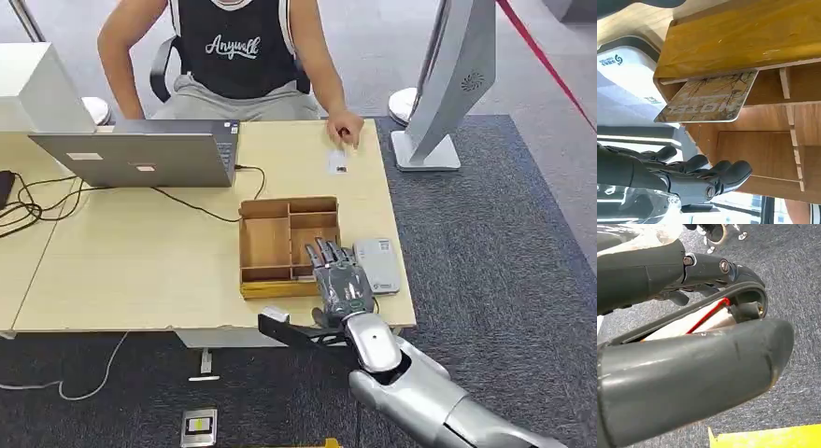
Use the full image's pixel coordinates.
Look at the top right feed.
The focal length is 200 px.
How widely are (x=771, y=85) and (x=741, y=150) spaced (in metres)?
0.11

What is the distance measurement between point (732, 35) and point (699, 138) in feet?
0.40

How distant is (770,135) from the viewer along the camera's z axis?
23.5 centimetres

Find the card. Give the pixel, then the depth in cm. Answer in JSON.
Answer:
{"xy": [708, 97], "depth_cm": 12.2}

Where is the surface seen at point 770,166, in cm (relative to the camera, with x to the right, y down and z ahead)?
(6.5, 5.9, 21.9)

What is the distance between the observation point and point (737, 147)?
246mm

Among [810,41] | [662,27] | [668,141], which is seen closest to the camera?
[810,41]

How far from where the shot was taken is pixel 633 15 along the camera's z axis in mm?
196

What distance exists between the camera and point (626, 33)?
0.22m

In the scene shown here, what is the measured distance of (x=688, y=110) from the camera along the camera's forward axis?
0.387 ft

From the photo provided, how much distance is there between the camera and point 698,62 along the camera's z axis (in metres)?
0.15

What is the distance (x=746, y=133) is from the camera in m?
0.25

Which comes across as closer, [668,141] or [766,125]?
[766,125]

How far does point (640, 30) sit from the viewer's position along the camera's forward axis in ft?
0.70

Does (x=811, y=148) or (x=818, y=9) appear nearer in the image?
(x=818, y=9)

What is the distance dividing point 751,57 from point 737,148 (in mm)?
141

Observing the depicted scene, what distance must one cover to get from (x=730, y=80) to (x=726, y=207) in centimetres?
413.0

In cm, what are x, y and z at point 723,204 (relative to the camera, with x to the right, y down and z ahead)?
(27.6, 177.1, 385.1)
